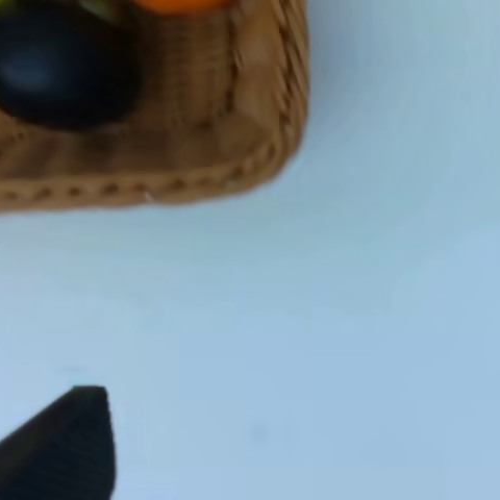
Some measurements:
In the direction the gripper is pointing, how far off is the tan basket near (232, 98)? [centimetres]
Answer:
21.1 centimetres from the fingertips.
